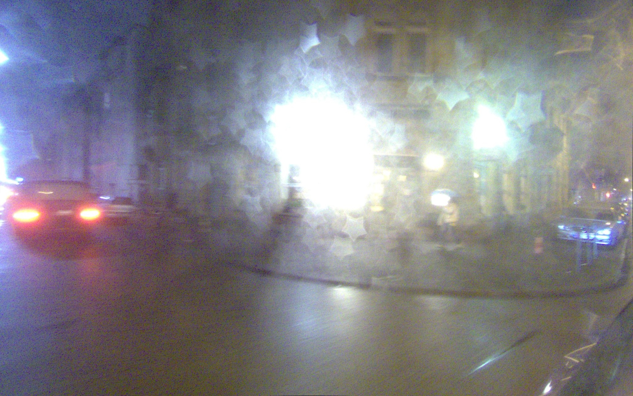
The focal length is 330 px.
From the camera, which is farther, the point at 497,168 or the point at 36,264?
the point at 497,168

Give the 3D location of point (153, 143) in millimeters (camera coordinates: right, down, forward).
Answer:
(-10699, -3308, 22092)

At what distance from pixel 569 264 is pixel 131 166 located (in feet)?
99.6

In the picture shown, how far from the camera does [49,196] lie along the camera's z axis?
995 centimetres

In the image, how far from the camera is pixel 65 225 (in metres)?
10.2

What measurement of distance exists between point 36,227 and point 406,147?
12.1 m

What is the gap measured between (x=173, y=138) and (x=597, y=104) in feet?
227

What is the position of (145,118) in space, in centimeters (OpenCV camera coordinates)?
(-1212, -529, 2379)

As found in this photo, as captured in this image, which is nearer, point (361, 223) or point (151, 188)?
point (361, 223)

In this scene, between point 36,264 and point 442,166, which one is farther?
point 442,166

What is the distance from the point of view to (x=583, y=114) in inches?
2096

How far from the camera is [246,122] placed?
51.1 ft

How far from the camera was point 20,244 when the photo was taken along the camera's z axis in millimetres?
9629

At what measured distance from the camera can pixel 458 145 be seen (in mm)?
11510

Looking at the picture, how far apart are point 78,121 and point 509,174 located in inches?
2000

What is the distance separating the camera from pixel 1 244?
9448 millimetres

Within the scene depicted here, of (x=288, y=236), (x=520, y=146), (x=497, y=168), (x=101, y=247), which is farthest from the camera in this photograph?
(x=520, y=146)

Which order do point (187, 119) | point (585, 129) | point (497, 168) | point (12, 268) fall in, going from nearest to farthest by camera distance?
point (12, 268) → point (497, 168) → point (187, 119) → point (585, 129)

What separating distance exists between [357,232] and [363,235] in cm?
23

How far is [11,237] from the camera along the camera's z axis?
10886 millimetres

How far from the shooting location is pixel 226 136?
16.9 meters

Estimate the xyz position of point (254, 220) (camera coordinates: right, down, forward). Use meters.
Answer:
(-2.62, 1.17, 14.92)

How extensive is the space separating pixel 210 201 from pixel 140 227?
17.2 feet
